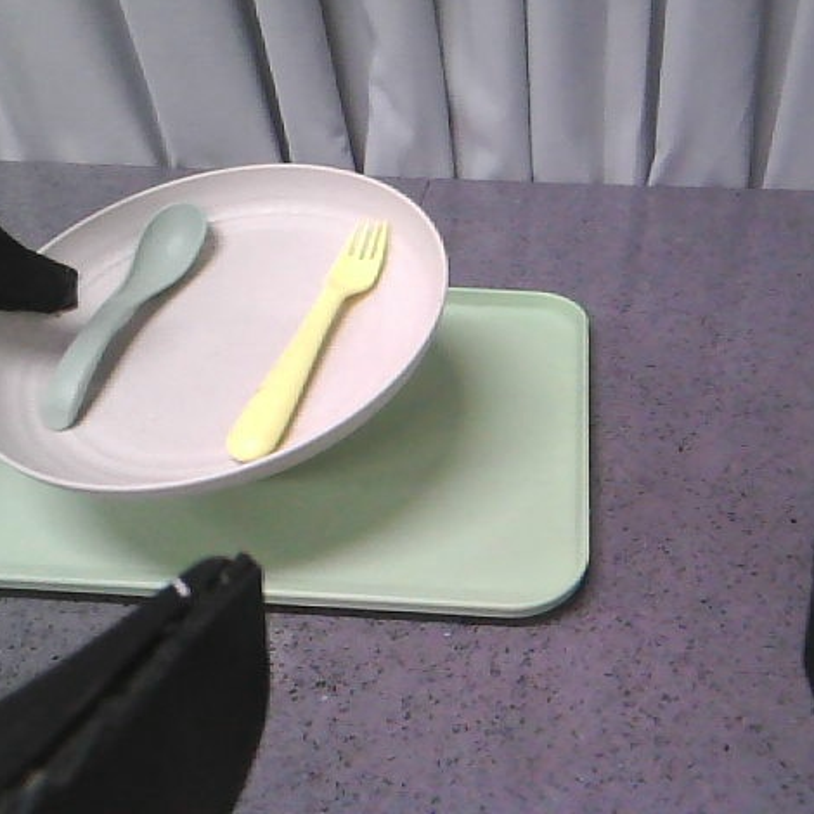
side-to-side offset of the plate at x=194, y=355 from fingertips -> left by 16.7 centimetres
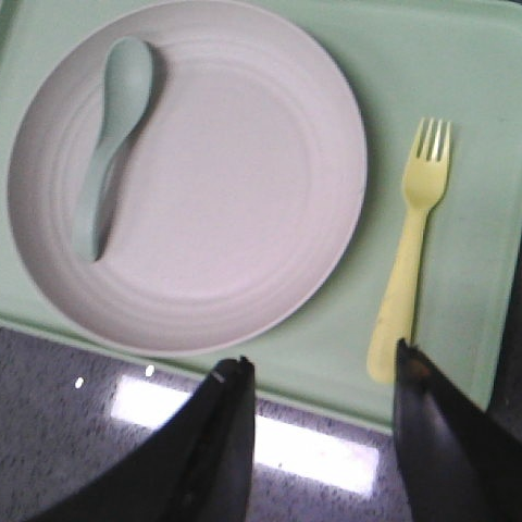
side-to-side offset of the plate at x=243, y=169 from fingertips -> left by 4.8 centimetres
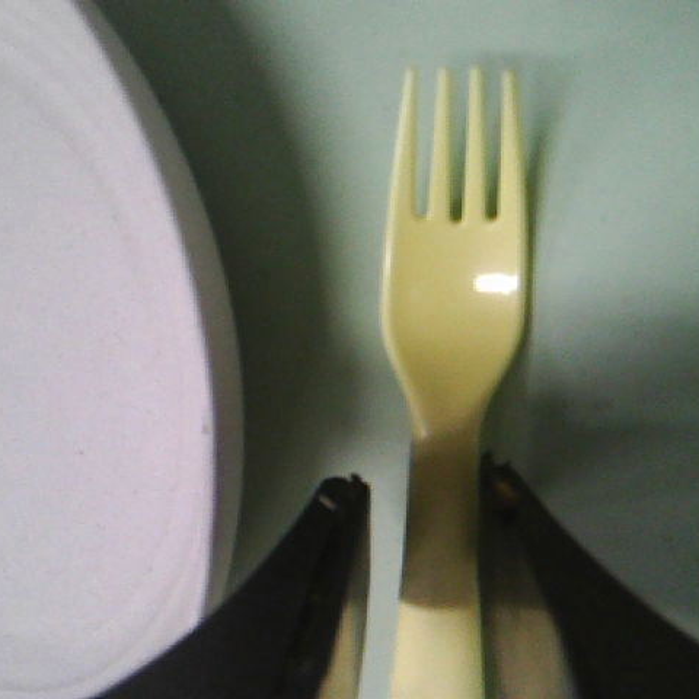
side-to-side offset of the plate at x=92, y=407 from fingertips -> left by 7.8 centimetres
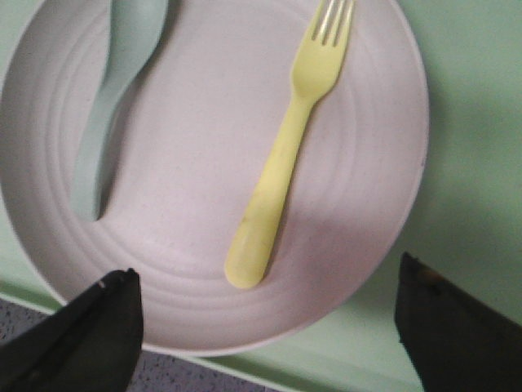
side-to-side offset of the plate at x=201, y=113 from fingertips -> left by 3.7 centimetres
